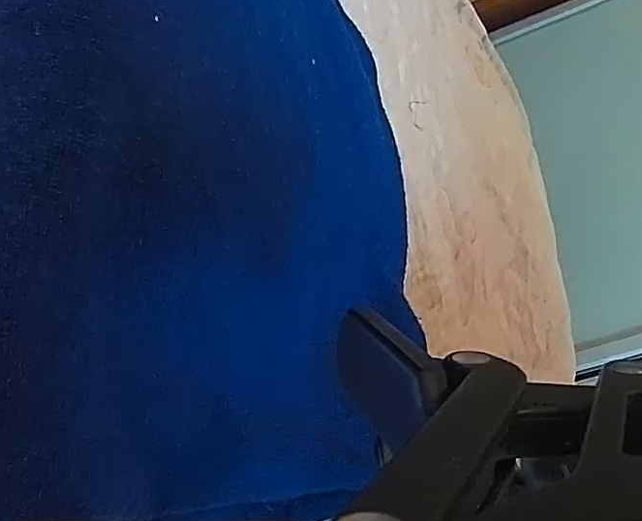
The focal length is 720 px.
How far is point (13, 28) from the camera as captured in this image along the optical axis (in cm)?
12.6

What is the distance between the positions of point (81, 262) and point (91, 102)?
0.031m

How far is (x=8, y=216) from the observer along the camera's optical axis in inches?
4.57

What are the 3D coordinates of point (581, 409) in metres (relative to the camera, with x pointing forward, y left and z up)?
(0.092, -0.035, -0.020)

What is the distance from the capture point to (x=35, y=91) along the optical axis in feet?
0.407

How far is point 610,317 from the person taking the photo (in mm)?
1137

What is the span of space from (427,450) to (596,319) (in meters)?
1.159

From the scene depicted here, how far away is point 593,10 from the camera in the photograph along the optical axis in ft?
4.490

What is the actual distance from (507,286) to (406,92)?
0.653 ft

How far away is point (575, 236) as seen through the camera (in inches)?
48.38

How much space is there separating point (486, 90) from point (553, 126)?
0.714 metres

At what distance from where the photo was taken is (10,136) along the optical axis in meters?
0.120

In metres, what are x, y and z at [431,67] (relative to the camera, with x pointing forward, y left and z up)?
(0.523, -0.084, 0.138)

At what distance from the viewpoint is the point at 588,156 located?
1277mm

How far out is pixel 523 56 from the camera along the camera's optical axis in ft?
4.651

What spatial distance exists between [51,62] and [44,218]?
3.1cm

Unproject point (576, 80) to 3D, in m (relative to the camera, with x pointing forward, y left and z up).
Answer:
(1.346, -0.510, 0.328)
